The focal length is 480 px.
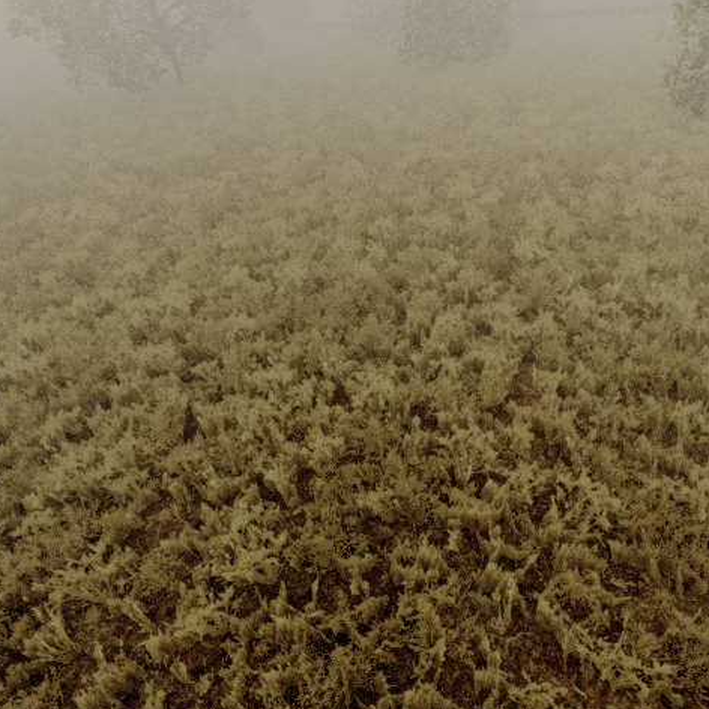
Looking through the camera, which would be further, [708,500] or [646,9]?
[646,9]

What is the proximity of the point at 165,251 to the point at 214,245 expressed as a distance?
4.66 feet

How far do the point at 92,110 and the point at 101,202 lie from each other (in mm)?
14188

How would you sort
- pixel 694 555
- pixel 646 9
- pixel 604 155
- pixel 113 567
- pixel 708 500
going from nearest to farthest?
pixel 694 555
pixel 708 500
pixel 113 567
pixel 604 155
pixel 646 9

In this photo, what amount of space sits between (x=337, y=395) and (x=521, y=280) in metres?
3.35

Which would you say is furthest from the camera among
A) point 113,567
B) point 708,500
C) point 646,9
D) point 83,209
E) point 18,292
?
point 646,9

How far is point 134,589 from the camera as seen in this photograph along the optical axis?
4.71 m

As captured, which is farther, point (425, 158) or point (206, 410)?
point (425, 158)

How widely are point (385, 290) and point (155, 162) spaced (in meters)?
11.0

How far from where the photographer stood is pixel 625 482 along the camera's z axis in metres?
4.22

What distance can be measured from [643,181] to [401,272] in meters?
5.53

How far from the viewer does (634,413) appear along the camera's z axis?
4.79 metres

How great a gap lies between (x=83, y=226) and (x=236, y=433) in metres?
8.23

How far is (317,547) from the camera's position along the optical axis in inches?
172

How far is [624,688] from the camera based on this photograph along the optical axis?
11.6 ft

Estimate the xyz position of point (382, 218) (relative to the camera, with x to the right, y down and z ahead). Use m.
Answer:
(0.55, -2.58, 8.85)

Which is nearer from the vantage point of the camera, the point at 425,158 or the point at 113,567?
the point at 113,567

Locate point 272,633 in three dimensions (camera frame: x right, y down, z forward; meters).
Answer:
(-0.63, 2.21, 4.12)

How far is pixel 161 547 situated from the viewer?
16.7 ft

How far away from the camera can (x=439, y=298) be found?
7024 millimetres

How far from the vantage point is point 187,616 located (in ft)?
13.5

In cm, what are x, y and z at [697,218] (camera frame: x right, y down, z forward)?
(592, -234, 759)

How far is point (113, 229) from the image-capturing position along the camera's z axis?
37.8ft
